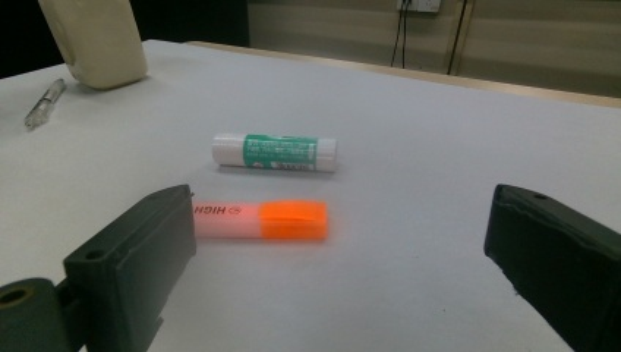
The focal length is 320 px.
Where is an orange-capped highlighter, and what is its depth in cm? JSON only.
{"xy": [286, 220], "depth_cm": 18.7}
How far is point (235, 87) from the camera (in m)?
0.41
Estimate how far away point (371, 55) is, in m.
1.49
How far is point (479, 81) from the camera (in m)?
0.46
